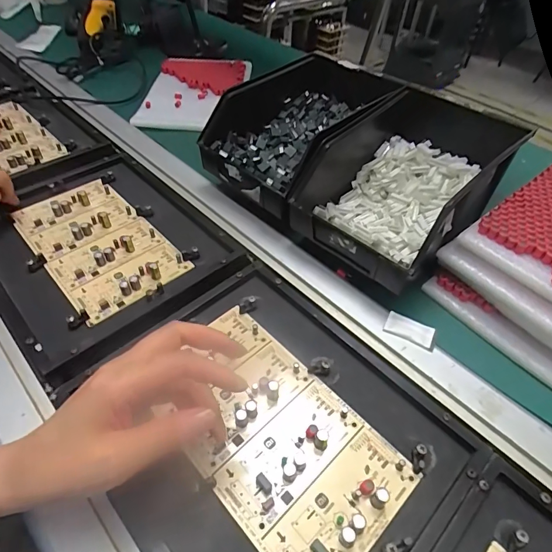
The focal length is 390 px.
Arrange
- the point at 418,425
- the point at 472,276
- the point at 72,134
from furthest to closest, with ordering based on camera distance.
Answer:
the point at 72,134, the point at 472,276, the point at 418,425

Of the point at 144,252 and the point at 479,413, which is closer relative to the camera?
the point at 479,413

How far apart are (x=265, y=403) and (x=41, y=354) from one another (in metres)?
0.207

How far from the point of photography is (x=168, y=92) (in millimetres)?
683

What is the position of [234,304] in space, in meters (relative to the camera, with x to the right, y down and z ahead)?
(-0.043, 0.030, 0.407)

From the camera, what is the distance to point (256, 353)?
36.6cm

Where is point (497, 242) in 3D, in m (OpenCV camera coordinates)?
(0.211, -0.032, 0.367)

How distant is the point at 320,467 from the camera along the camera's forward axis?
30.4 cm

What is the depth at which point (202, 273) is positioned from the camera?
422 mm

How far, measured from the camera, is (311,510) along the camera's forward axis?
283 mm

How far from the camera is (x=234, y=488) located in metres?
0.290

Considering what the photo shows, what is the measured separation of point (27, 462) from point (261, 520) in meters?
0.160

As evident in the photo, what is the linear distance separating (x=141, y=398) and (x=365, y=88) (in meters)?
0.495

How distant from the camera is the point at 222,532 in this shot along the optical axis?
0.894 feet

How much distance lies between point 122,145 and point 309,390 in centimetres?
45.0

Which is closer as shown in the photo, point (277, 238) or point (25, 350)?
point (25, 350)

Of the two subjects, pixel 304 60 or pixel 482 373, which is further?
pixel 304 60

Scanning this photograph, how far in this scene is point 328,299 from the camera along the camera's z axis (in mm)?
406

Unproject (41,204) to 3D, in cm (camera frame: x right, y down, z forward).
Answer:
(-29.4, -8.9, 48.6)

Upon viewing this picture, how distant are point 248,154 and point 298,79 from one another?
0.151m

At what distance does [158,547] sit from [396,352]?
246mm

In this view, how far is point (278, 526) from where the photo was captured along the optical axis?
0.275m

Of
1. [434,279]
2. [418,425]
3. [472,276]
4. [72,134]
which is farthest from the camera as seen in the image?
[72,134]
